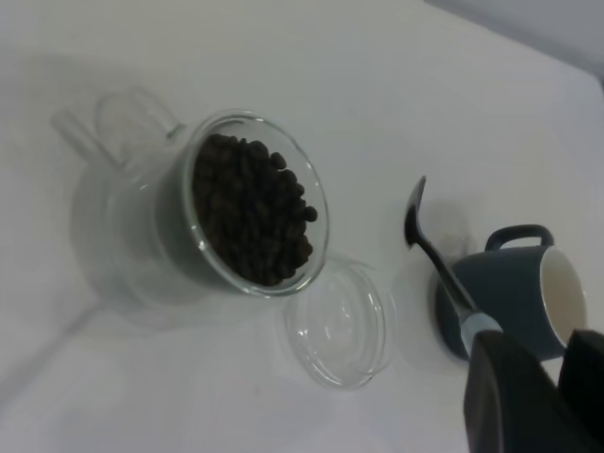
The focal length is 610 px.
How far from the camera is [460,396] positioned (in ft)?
1.608

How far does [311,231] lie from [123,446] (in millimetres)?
136

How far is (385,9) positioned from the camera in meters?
0.550

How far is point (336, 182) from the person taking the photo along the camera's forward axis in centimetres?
44.7

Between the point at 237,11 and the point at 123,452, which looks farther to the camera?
the point at 237,11

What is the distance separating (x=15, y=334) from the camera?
0.271 metres

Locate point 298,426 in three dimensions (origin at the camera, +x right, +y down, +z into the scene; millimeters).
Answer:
(-2, 121, 369)

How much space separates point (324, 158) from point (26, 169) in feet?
0.693

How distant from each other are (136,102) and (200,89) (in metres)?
0.048

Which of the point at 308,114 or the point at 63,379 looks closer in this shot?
the point at 63,379

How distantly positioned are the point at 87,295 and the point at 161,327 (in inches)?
1.68

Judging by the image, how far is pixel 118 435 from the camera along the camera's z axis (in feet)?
0.959

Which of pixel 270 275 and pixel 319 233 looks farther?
pixel 319 233

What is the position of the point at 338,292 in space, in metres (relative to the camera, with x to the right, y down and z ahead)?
(0.025, 0.045, 0.419)

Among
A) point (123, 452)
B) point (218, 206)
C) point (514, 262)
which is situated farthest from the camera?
point (514, 262)

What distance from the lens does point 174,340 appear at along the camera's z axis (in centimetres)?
32.4

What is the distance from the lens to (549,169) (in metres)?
0.719

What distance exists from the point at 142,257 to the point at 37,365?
2.93 inches

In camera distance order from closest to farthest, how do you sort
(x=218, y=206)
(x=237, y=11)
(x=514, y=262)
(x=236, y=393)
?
1. (x=218, y=206)
2. (x=236, y=393)
3. (x=237, y=11)
4. (x=514, y=262)

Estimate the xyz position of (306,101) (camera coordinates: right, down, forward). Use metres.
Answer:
(0.003, -0.090, 0.444)

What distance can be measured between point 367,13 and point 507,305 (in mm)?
269

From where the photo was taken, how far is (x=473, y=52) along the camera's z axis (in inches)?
25.68

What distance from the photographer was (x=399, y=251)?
18.88 inches
